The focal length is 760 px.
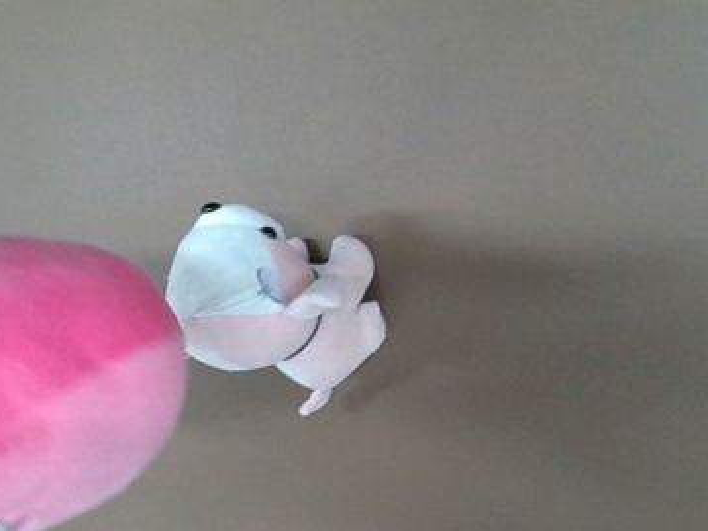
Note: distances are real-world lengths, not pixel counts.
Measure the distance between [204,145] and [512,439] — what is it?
35.9 centimetres

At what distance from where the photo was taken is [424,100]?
578 millimetres

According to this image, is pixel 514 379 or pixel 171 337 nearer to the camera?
pixel 171 337

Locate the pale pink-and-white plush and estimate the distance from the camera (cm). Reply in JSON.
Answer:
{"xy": [275, 296], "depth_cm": 48.5}

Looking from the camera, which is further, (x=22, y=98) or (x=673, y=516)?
(x=22, y=98)

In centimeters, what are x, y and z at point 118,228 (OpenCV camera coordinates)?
(-22.5, -3.5, 73.0)

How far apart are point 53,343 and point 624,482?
418 millimetres

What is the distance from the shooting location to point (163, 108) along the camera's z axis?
2.247ft

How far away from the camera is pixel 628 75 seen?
1.685 feet

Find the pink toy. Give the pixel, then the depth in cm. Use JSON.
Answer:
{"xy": [0, 375], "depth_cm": 31.1}

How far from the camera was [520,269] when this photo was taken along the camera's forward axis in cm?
56.3

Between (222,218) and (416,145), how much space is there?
166 mm

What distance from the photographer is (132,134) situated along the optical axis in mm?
705

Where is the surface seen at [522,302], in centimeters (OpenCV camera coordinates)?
(12.5, 2.9, 56.5)

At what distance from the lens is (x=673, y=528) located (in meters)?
0.536

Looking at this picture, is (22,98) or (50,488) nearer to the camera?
(50,488)

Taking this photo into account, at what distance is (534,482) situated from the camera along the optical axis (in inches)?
22.76

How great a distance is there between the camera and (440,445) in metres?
0.610

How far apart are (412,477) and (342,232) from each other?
213mm
